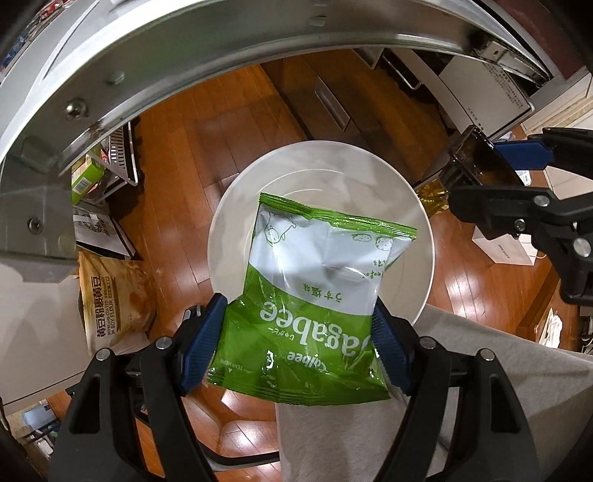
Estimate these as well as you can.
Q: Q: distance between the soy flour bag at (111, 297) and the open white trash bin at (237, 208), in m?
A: Estimated: 0.484 m.
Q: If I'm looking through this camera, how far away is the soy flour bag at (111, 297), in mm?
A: Estimated at 444 mm.
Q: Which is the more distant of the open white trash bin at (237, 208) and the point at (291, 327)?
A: The farther one is the open white trash bin at (237, 208).
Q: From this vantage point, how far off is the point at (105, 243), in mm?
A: Close to 501 mm.
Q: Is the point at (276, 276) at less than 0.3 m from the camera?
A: yes
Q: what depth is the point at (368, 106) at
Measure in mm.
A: Close to 382 mm.
